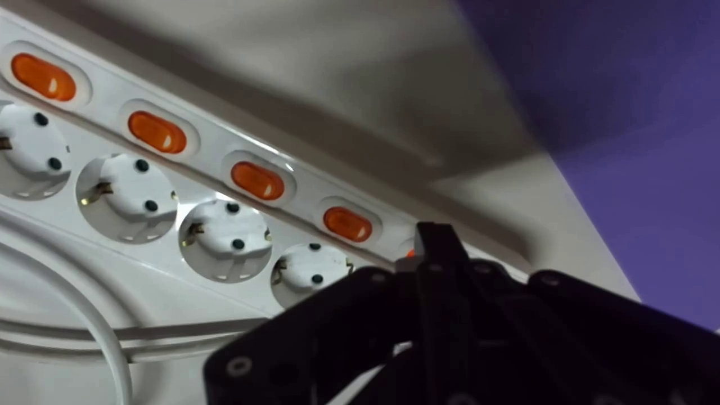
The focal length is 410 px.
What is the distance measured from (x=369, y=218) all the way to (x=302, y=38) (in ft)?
0.280

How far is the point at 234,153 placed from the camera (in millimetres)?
167

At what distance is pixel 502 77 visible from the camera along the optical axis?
0.194 m

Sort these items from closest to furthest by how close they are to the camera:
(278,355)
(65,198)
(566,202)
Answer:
(278,355) → (65,198) → (566,202)

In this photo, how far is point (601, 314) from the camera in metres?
0.106

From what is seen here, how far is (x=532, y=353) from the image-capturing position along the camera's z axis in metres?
0.086

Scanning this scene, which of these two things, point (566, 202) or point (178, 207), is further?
point (566, 202)

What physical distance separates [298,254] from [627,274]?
0.192m

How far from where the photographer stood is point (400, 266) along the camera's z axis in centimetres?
16.1

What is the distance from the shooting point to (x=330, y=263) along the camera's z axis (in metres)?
0.203

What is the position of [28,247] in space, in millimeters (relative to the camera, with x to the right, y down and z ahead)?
(-170, 22, 210)

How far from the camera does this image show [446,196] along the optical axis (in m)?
0.216

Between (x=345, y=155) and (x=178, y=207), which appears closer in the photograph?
(x=178, y=207)

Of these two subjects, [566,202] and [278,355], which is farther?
[566,202]

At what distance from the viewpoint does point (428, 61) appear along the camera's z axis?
7.47 inches

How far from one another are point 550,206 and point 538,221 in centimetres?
1.1

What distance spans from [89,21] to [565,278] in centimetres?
20.8

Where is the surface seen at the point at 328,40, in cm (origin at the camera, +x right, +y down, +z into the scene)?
(-1.5, -7.3, 18.4)

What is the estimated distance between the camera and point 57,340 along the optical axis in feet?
0.756

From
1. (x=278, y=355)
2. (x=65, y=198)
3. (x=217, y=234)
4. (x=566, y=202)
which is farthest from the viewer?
(x=566, y=202)

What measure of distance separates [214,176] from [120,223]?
0.050 m

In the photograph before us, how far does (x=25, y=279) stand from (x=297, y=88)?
17.9 centimetres

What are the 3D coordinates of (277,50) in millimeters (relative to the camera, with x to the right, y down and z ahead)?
(-38, -69, 184)
